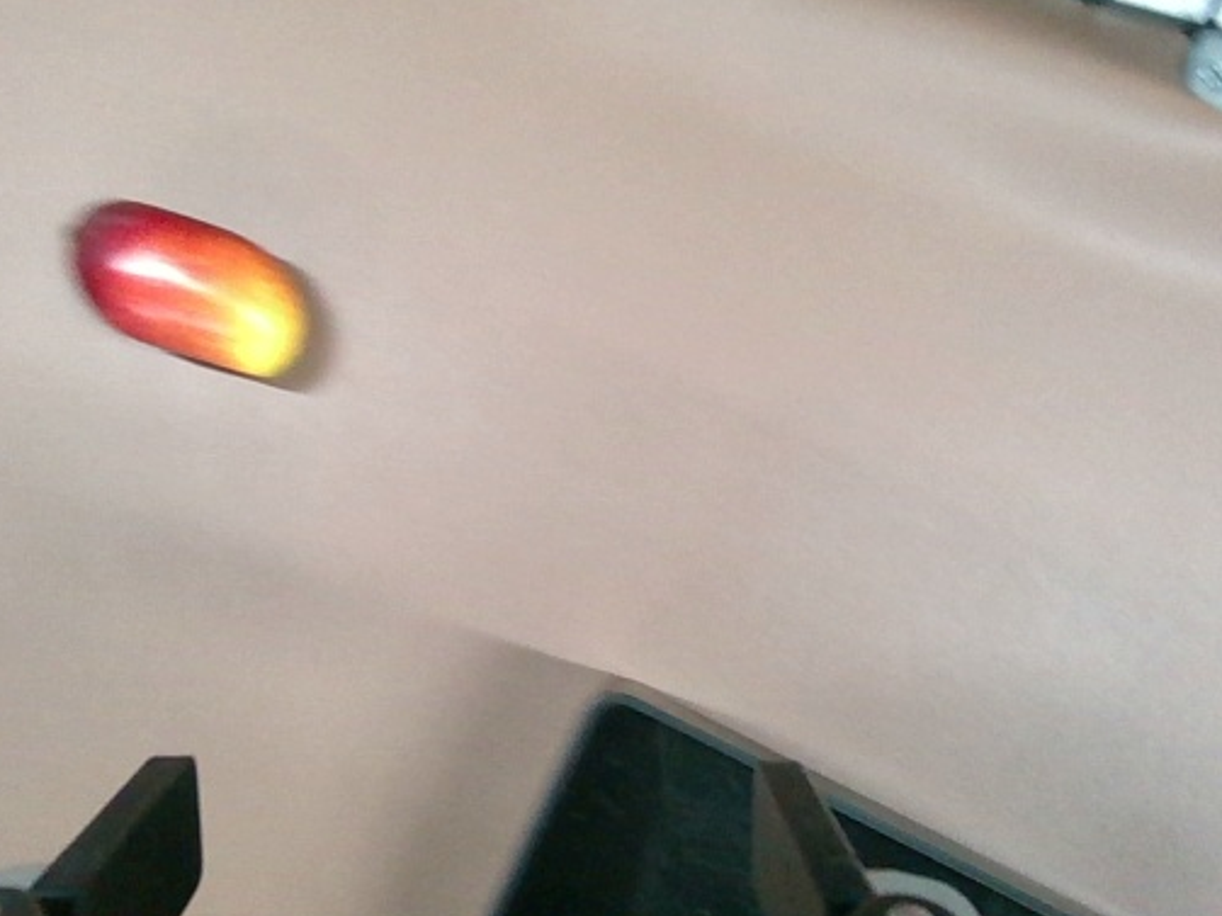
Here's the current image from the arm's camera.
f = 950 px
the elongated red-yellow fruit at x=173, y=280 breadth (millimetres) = 61
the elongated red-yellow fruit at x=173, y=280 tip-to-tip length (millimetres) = 111
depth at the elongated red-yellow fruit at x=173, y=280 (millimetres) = 427
